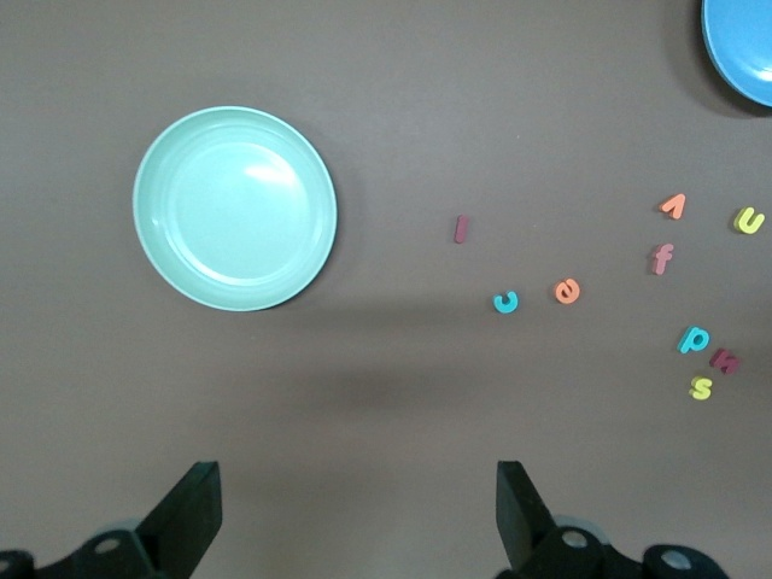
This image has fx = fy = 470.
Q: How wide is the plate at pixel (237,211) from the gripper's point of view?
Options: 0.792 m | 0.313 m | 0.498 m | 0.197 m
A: 0.197 m
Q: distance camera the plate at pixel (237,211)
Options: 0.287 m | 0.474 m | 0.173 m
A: 0.474 m
